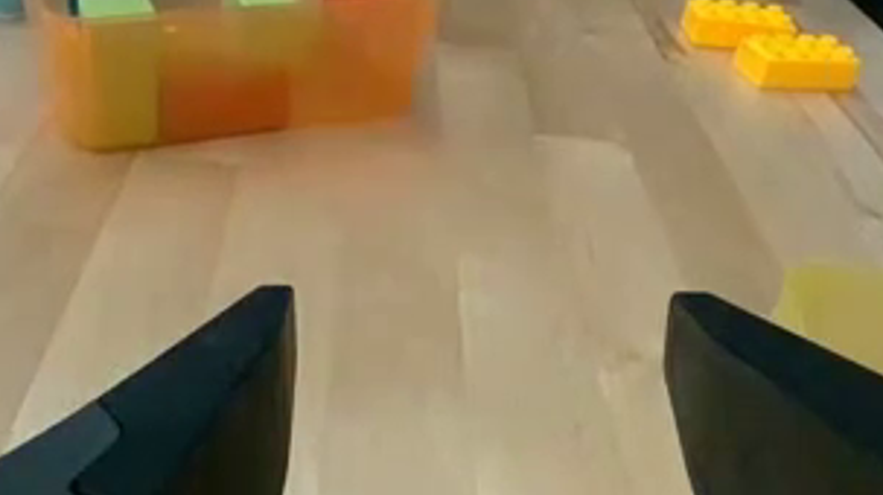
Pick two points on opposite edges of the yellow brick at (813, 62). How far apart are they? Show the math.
Physical size ~ 7.0 cm
Opposite edges: (735, 62), (858, 62)
Size in pixels = 858 - 735 = 123 px
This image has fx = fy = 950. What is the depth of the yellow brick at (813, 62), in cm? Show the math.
Depth = focal length * physical size / size in pixels = 950 * 7.0 / 123 = 54.1 cm
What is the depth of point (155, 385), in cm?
7.8
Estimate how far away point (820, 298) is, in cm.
28.8
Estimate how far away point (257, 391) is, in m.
0.083
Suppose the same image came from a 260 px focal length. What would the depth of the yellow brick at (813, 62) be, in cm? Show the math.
Depth = focal length * physical size / size in pixels = 260 * 7.0 / 123 = 14.8 cm
